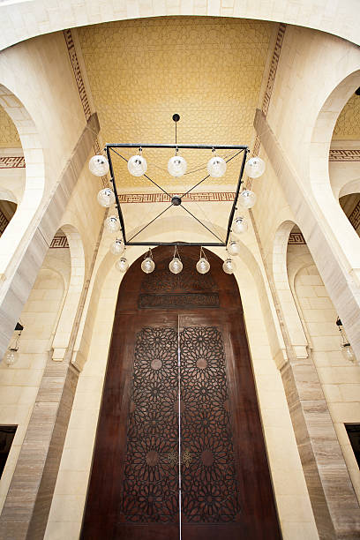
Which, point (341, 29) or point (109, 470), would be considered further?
point (109, 470)

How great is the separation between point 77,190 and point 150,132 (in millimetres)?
1357

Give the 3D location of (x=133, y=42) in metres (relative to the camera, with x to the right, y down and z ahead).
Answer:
(-0.49, -2.40, 3.20)

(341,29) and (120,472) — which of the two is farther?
(120,472)

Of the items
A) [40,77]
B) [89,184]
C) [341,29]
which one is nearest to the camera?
[341,29]

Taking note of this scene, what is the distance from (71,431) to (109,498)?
0.68 m

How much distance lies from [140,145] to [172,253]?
236cm

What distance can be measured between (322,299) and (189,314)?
1.62 metres

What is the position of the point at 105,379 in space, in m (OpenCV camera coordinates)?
(-0.82, 1.20, 3.31)

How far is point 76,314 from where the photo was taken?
3254mm

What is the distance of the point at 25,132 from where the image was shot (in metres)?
2.46

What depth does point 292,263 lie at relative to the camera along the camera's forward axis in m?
3.85

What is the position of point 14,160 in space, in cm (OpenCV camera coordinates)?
(-178, -119, 326)

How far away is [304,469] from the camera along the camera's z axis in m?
2.64

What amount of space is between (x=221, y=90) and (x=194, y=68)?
1.29 ft

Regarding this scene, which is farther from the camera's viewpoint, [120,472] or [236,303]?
[236,303]

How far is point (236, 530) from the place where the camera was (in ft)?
8.34

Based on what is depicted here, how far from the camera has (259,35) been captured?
10.5 feet

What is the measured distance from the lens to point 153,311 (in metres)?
3.89

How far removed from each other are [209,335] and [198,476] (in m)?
1.44

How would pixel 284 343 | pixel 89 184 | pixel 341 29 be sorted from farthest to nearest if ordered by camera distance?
pixel 89 184, pixel 284 343, pixel 341 29

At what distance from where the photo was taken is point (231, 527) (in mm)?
2557

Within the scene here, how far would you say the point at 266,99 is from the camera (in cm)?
344
